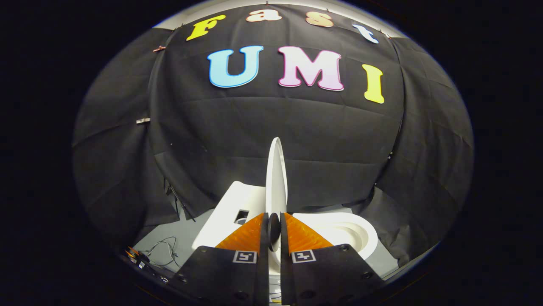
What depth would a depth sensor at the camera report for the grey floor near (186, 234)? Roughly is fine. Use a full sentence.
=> The grey floor near (186, 234) has a depth from the camera of 0.72 meters.
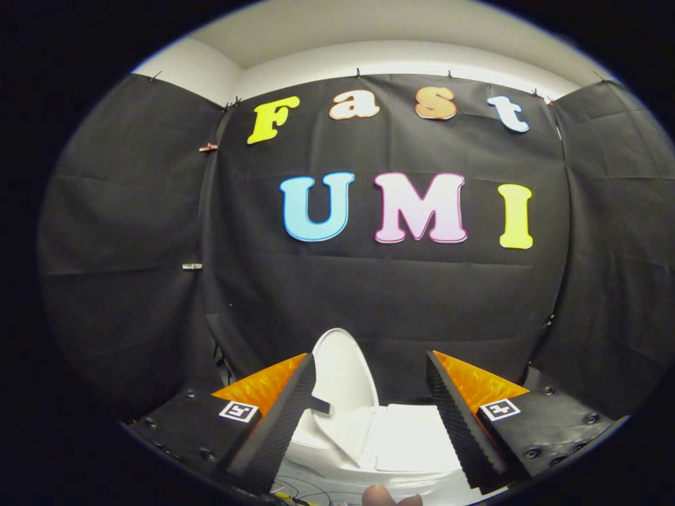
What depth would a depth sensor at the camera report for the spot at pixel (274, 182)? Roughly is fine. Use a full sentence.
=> The spot at pixel (274, 182) has a depth from the camera of 0.99 meters.
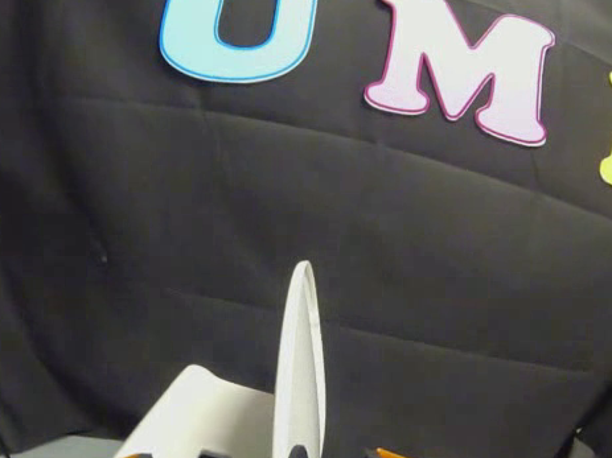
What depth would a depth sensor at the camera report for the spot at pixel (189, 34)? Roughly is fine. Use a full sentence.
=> The spot at pixel (189, 34) has a depth from the camera of 0.72 meters.
